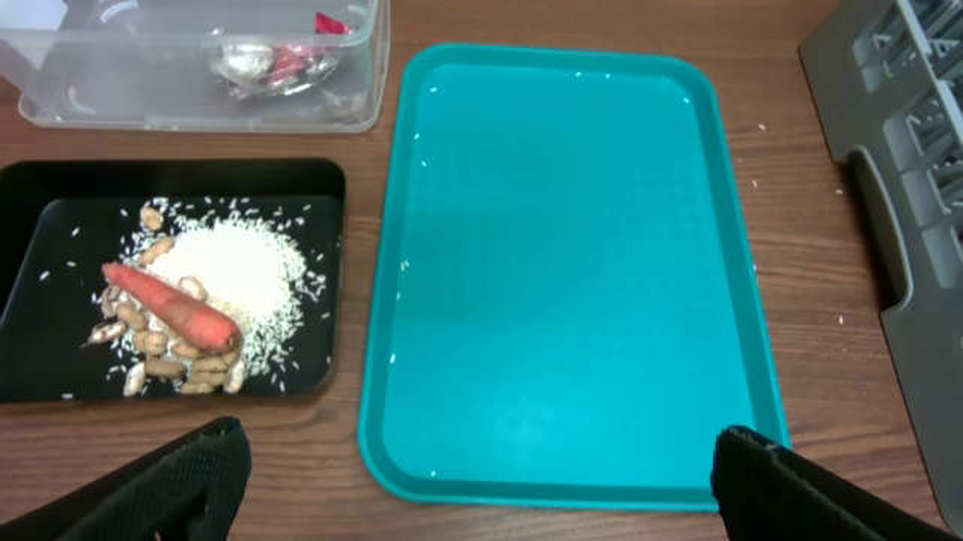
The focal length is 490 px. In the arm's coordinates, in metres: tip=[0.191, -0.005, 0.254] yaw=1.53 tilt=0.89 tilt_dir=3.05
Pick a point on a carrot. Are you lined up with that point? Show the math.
Carrot: pixel (205, 328)
Where the gripper would land, going straight down: (456, 479)
Offset right in the image: about -0.170 m
Offset up in the image: about 0.088 m
Image right, in the arm's axes = (cos(yaw), sin(yaw)) = (cos(1.53), sin(1.53)) = (0.041, 0.999)
Image up, in the arm's axes = (-sin(yaw), cos(yaw)) = (-0.999, 0.041)
Move = offset right * image right + offset up * image up = -0.170 * (0.041, 0.999) + 0.088 * (-0.999, 0.041) = (-0.095, -0.166) m
Goal = tip + move = (0.191, -0.005) + (-0.095, -0.166) = (0.096, -0.171) m
Distance to move = sqrt((-0.095)^2 + (-0.166)^2) = 0.191 m
Lined up (within 0.02 m)? 0.191 >= 0.02, so no
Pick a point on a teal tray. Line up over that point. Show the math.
Teal tray: pixel (569, 361)
Where the gripper would land, going straight down: (456, 479)
Offset right in the image: about 0.083 m
Offset up in the image: about 0.084 m
Image right, in the arm's axes = (cos(yaw), sin(yaw)) = (cos(1.53), sin(1.53)) = (0.041, 0.999)
Image up, in the arm's axes = (-sin(yaw), cos(yaw)) = (-0.999, 0.041)
Move = offset right * image right + offset up * image up = 0.083 * (0.041, 0.999) + 0.084 * (-0.999, 0.041) = (-0.081, 0.086) m
Goal = tip + move = (0.191, -0.005) + (-0.081, 0.086) = (0.110, 0.081) m
Distance to move = sqrt((-0.081)^2 + 0.086^2) = 0.118 m
Already lined up (within 0.02 m)? 0.118 >= 0.02, so no
